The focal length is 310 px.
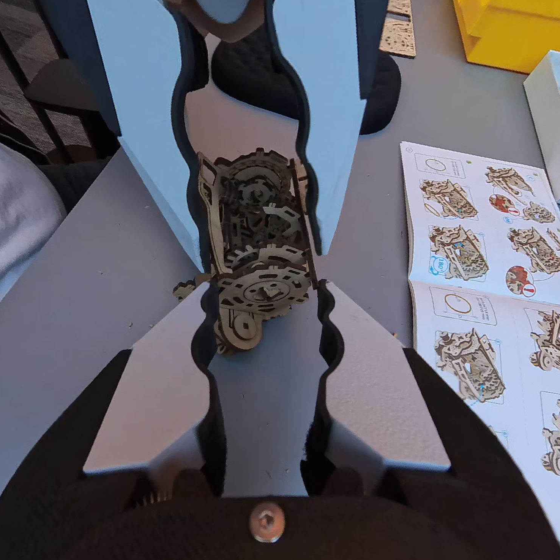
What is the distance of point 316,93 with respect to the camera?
111 mm

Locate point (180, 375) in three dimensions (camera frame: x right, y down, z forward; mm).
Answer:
(-27, 26, 80)

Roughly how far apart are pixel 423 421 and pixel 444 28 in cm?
52.8

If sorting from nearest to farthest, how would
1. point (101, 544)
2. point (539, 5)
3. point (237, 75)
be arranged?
point (101, 544) < point (237, 75) < point (539, 5)

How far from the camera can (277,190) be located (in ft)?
0.58

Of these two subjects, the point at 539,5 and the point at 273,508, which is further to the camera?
the point at 539,5

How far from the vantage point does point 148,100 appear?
10.7 centimetres

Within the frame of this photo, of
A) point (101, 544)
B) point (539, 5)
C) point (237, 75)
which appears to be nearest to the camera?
point (101, 544)

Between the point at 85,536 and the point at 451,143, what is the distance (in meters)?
0.38

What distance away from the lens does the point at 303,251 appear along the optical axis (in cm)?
14.9

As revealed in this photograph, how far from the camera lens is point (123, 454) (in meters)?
0.06

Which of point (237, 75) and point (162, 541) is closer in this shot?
point (162, 541)

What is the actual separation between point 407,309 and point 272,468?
5.55 inches

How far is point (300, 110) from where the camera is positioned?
12.2 cm

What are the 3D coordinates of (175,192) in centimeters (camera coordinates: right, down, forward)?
(-4.1, -3.3, 12.2)

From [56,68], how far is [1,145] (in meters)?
0.26

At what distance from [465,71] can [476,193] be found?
0.649 feet

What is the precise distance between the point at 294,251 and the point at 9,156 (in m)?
0.30

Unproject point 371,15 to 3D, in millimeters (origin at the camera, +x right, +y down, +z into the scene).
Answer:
(28, -80, 103)

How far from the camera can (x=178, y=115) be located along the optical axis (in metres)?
0.11

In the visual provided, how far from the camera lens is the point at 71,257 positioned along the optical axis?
8.24 inches

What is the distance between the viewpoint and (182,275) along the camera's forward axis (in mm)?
213

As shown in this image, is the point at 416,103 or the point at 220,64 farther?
the point at 416,103
